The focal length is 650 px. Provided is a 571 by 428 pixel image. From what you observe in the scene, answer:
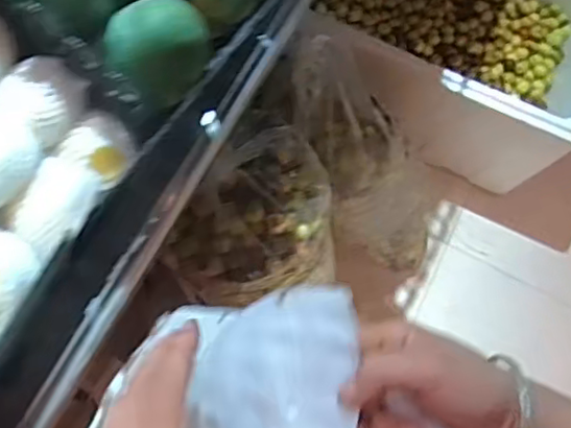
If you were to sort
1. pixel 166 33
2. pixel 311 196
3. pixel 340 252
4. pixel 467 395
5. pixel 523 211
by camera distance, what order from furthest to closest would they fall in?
pixel 523 211 > pixel 340 252 > pixel 311 196 > pixel 166 33 > pixel 467 395

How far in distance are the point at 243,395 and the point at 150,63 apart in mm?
252

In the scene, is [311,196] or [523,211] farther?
[523,211]

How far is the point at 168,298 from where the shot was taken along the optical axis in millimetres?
1167

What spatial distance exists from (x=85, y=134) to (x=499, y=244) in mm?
1190

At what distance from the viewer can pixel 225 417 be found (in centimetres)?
43.3

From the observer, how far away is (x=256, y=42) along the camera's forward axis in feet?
2.19

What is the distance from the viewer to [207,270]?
841mm

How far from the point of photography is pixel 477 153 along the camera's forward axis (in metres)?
1.41

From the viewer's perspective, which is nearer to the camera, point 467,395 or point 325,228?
point 467,395

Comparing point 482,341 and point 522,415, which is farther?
point 482,341

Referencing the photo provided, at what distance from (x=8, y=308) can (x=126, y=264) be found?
0.14 m

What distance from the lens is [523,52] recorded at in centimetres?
143.7

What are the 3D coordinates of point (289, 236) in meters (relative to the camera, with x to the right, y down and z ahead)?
(0.003, 0.029, 0.863)

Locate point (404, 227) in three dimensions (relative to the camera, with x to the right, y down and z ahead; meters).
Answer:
(0.232, 0.024, 1.365)

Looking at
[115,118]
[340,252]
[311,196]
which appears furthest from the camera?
[340,252]

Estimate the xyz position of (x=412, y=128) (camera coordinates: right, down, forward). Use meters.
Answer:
(0.264, -0.183, 1.434)

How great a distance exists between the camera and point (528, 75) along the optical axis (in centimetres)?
143.2

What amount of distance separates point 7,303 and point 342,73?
2.174ft

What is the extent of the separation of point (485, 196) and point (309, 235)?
0.72 m

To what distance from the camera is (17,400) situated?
0.52 meters

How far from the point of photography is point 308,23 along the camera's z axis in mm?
1169

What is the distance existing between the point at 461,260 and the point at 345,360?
1067 mm
